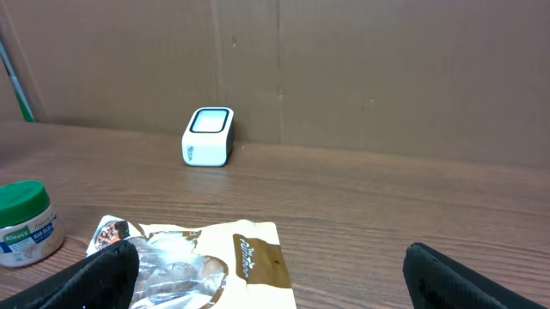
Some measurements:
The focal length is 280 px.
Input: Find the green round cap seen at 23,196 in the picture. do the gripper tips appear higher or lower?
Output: Lower.
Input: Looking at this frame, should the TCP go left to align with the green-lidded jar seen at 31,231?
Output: Yes.
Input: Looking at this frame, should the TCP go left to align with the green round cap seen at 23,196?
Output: Yes.
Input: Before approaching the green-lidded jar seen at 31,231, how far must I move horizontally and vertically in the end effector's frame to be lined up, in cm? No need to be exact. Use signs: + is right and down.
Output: (-28, 15)
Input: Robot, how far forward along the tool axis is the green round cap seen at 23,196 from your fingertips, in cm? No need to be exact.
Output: 20
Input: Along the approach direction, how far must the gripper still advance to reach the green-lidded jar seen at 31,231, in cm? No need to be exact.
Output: 18
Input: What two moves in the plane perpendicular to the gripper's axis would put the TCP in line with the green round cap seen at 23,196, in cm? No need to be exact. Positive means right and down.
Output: (-29, 11)
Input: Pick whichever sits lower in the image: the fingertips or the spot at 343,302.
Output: The spot at 343,302.
